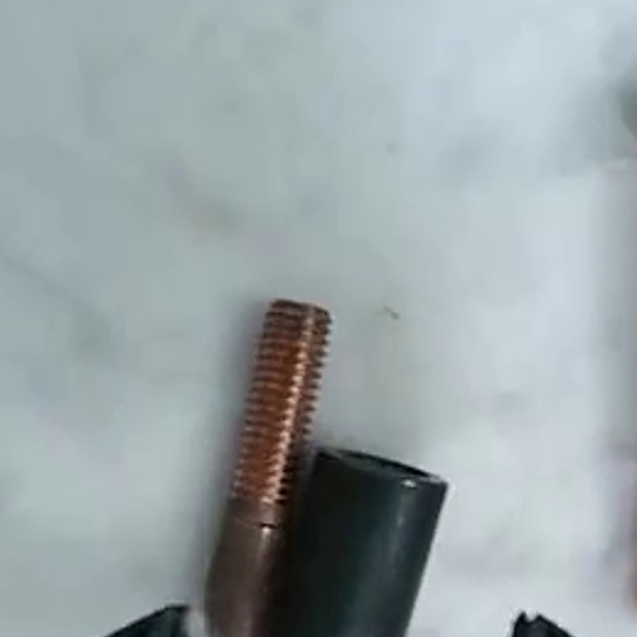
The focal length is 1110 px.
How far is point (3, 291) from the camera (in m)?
0.147
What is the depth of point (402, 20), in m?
0.145
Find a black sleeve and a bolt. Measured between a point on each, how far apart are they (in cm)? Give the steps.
Black sleeve: pixel (355, 589), depth ≈ 13.9 cm
Bolt: pixel (249, 525), depth ≈ 14.3 cm
Gap across the image ≈ 1.5 cm
Depth gap = 14.3 - 13.9 = 0.4 cm
Straight-line distance = sqrt(gap across the image^2 + depth gap^2) = sqrt(1.5^2 + 0.4^2) = 1.6 cm
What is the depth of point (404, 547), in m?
0.140
